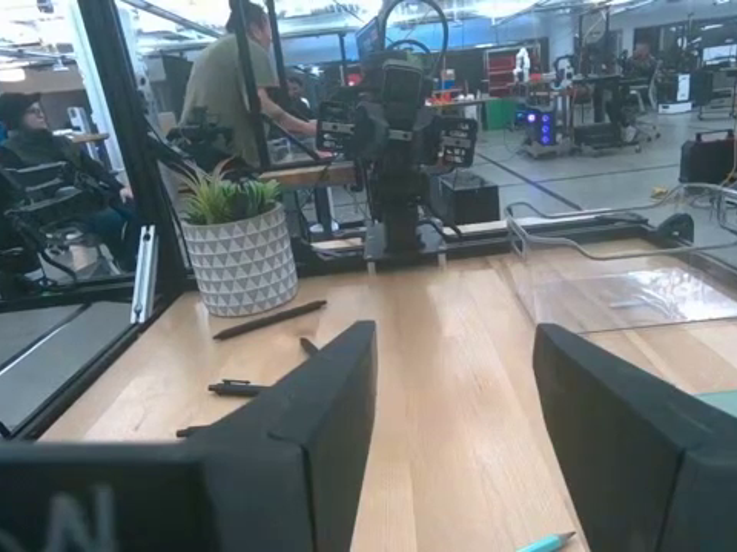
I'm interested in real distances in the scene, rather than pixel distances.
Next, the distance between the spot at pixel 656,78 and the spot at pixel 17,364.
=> 5.110 m.
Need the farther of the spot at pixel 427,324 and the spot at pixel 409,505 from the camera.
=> The spot at pixel 427,324.
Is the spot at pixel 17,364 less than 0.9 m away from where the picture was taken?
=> Yep.
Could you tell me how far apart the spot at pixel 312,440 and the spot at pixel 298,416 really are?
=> 0.005 m.
